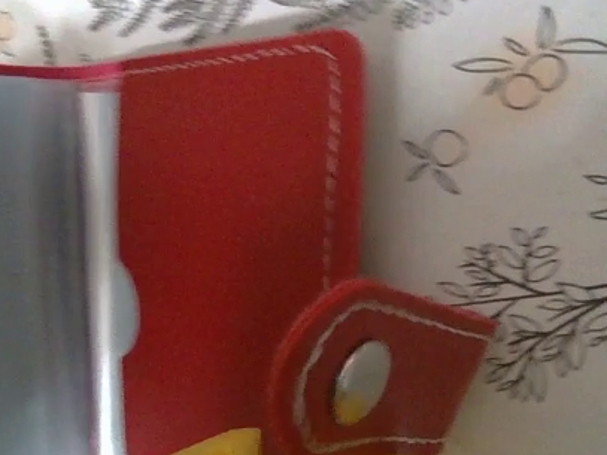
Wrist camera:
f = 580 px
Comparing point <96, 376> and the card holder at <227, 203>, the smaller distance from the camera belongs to the card holder at <227, 203>.
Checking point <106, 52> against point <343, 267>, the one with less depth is point <343, 267>.
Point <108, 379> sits thirteen centimetres from the camera.
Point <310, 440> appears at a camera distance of seven centimetres.
